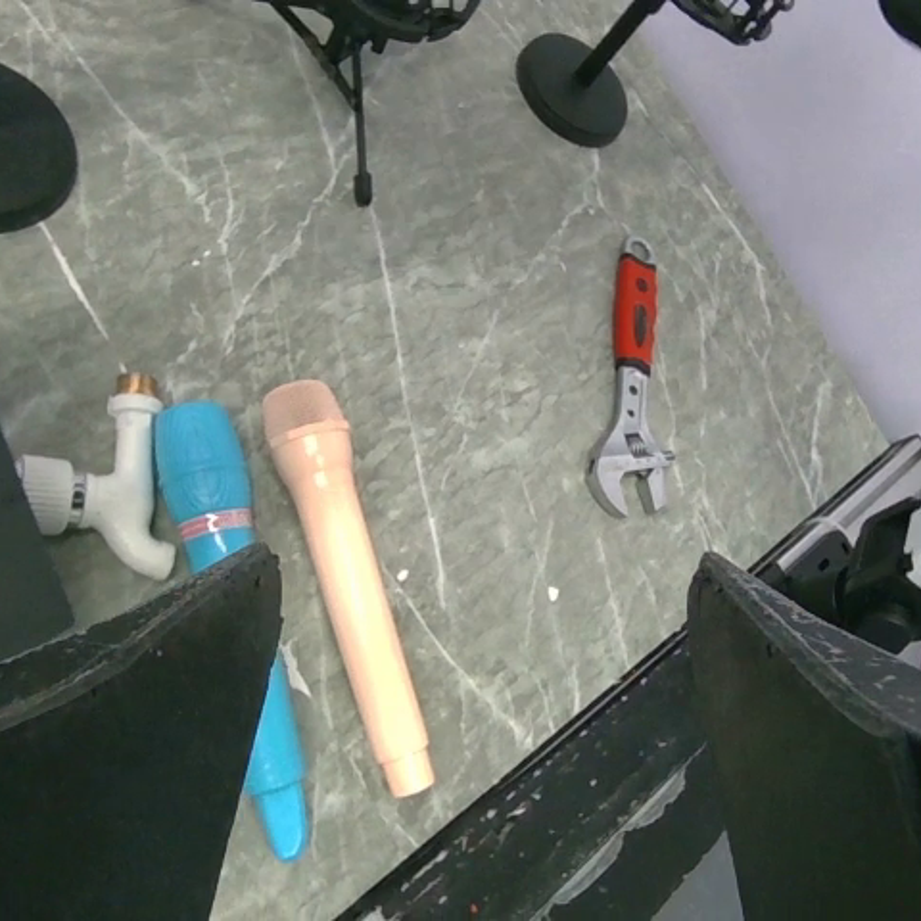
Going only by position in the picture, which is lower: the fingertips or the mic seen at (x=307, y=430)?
the fingertips
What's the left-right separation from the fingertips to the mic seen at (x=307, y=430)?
left 11.0 cm
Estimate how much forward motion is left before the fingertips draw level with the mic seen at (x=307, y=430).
21.8 cm
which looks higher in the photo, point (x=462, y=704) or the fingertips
the fingertips
